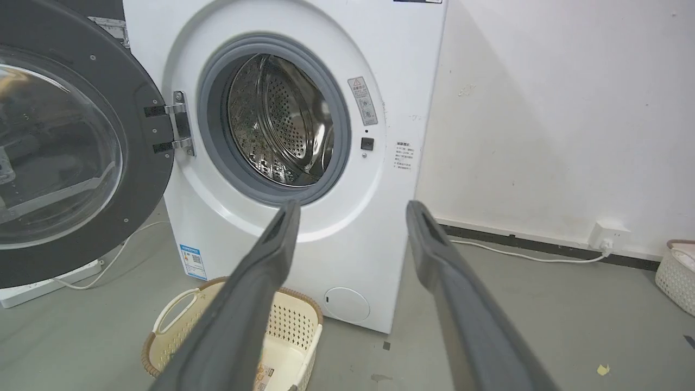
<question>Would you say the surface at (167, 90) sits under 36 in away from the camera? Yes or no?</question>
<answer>yes</answer>
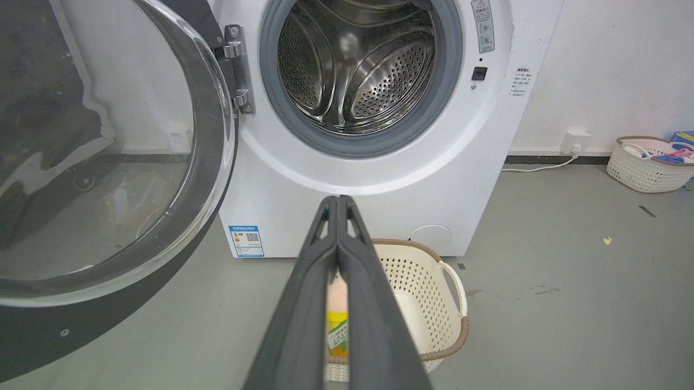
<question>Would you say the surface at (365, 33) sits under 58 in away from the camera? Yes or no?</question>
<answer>yes</answer>
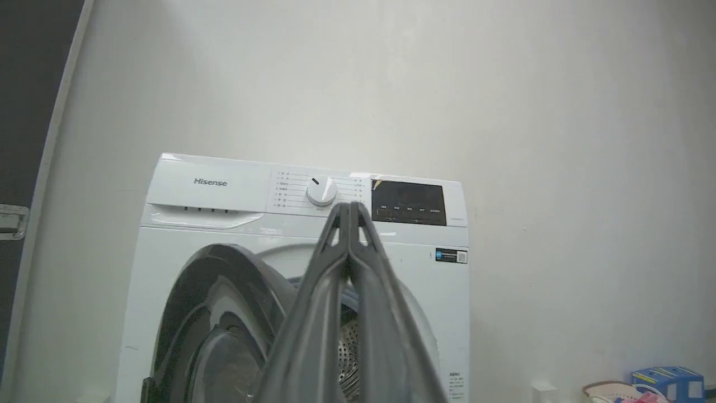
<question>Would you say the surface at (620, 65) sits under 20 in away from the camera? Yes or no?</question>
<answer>no</answer>
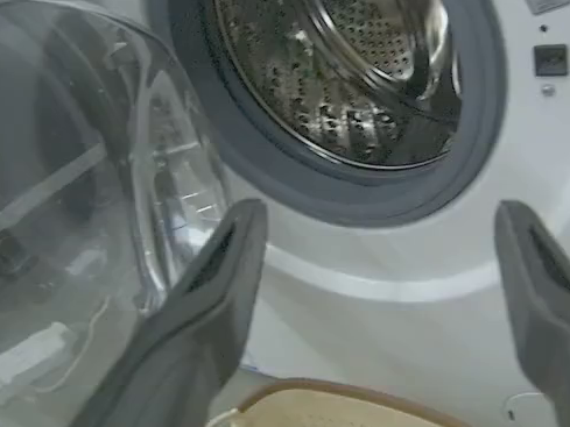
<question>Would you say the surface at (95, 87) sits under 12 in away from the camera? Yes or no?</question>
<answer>no</answer>
